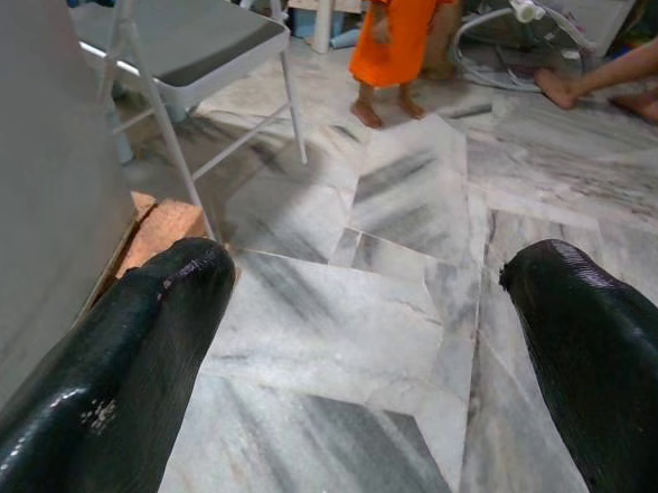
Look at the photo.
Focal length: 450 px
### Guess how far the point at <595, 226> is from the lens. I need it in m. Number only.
1.264

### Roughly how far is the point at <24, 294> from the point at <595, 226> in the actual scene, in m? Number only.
1.340

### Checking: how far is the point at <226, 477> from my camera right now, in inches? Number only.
30.1

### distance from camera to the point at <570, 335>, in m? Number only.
0.079

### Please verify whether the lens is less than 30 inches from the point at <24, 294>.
Yes.

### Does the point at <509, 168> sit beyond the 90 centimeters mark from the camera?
Yes.

